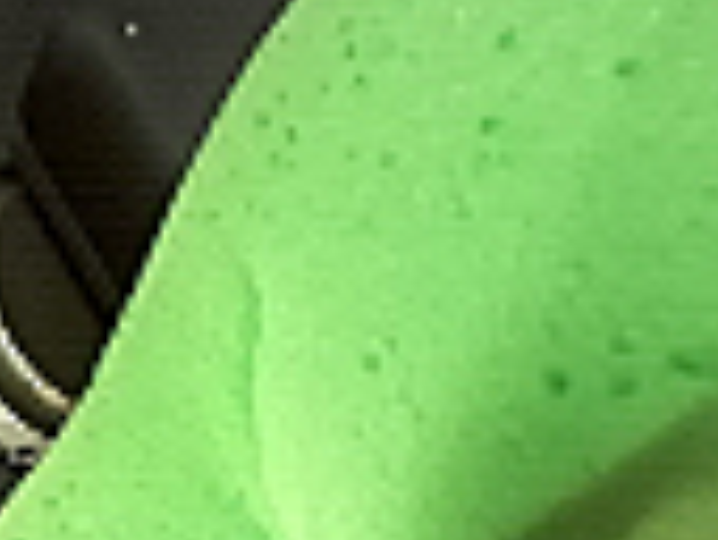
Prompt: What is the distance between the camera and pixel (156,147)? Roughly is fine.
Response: approximately 29 cm

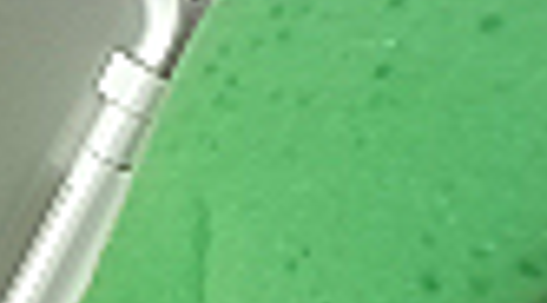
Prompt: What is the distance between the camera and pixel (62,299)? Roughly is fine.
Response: approximately 23 cm

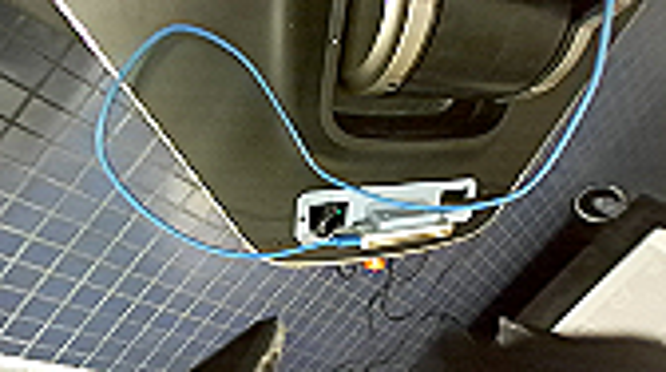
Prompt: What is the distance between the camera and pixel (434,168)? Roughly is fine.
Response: approximately 36 cm

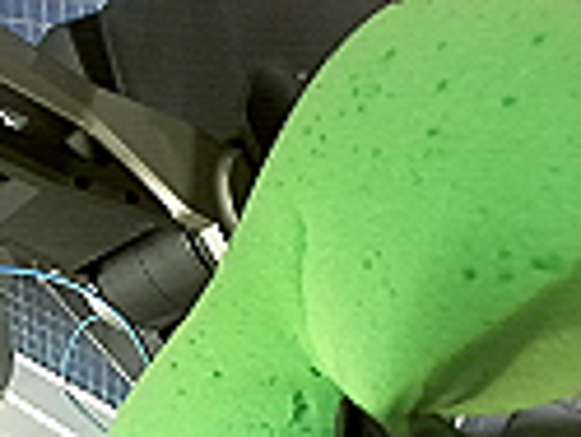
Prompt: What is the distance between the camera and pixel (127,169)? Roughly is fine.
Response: approximately 26 cm

